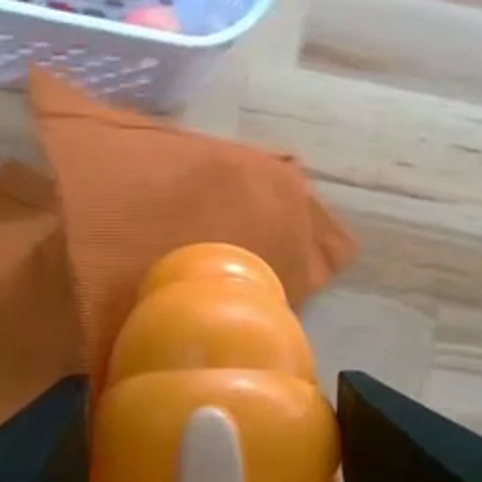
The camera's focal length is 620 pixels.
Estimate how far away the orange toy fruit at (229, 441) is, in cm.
9.4
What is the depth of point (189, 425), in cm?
8.7
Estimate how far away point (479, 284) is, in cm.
26.5
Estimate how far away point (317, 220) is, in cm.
25.3
